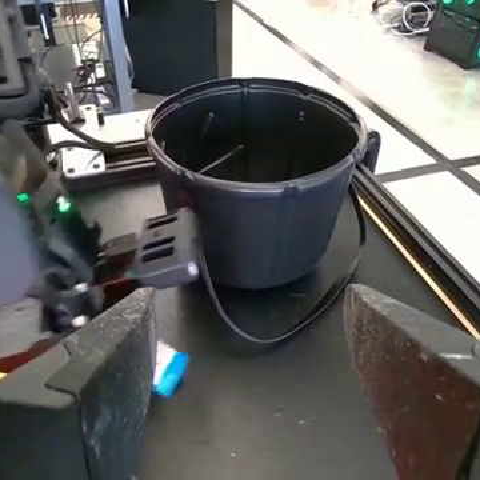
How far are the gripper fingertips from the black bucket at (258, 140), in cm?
About 34.6 cm.
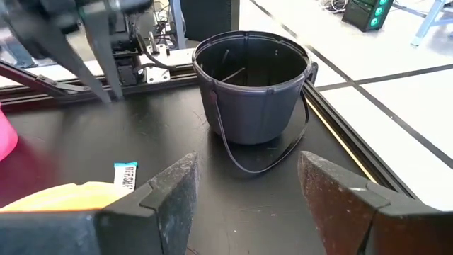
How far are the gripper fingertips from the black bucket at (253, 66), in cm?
About 34.5 cm.
